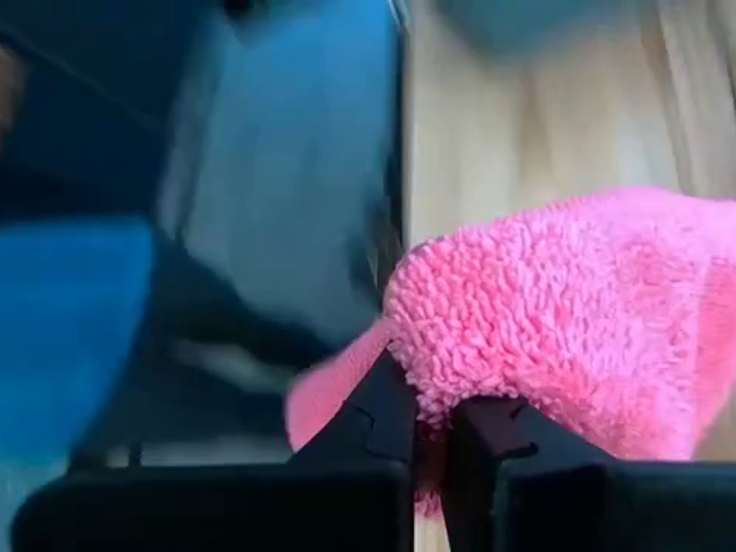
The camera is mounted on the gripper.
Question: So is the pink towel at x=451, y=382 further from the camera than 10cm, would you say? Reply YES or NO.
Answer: NO

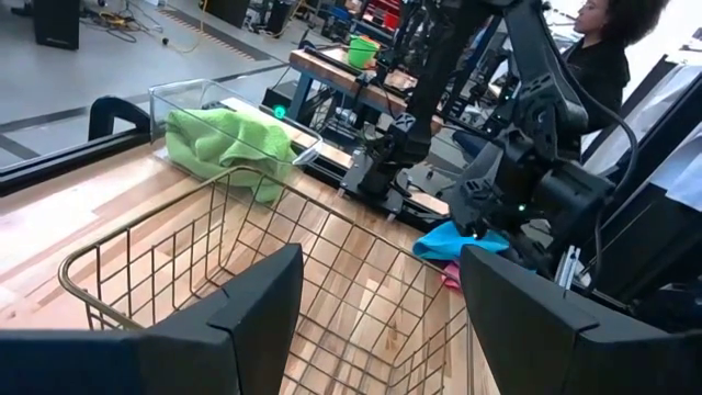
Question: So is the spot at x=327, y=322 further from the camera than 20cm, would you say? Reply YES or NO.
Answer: YES

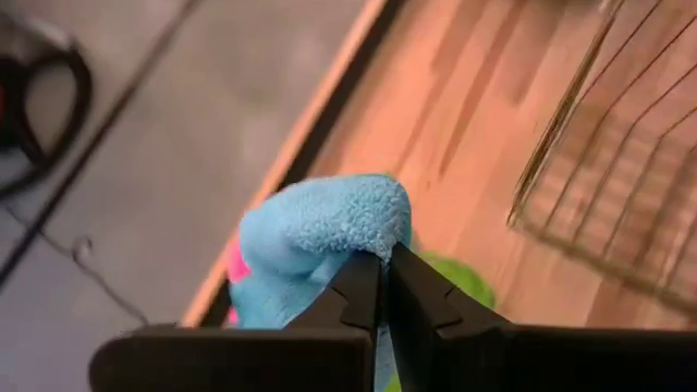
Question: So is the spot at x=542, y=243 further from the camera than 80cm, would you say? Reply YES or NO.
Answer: NO

